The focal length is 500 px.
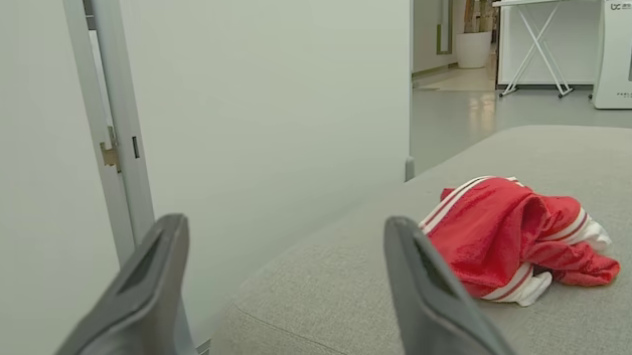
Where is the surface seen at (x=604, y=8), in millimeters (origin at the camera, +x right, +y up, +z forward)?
(1561, 916, 2837)

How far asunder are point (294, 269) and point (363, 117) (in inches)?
28.54

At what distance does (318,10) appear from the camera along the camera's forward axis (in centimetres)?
105.7

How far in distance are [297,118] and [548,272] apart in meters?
0.64

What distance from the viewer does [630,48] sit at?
2.82m

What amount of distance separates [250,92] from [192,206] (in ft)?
0.80

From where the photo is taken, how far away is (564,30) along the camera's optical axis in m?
3.43

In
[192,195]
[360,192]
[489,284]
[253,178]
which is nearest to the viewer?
[489,284]

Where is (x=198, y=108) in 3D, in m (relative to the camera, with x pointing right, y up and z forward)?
(-0.197, 0.117, 0.826)

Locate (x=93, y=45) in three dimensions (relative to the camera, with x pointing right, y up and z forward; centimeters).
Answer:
(-31.2, 18.6, 67.7)

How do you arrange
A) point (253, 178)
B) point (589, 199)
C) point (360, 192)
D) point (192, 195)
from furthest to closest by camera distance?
point (360, 192)
point (253, 178)
point (192, 195)
point (589, 199)

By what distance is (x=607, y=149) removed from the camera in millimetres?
957

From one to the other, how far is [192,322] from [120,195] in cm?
28.2

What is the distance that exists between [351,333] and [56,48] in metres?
0.52

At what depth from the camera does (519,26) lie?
3.62 meters

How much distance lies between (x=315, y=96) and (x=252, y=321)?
0.64 metres

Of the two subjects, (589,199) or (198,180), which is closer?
(589,199)

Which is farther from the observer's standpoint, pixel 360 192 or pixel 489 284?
pixel 360 192

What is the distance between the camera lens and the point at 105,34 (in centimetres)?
68.1

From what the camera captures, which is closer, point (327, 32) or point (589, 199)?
point (589, 199)

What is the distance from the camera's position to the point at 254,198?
96.5 centimetres

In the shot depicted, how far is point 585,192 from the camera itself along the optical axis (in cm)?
73.0

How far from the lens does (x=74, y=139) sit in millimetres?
662
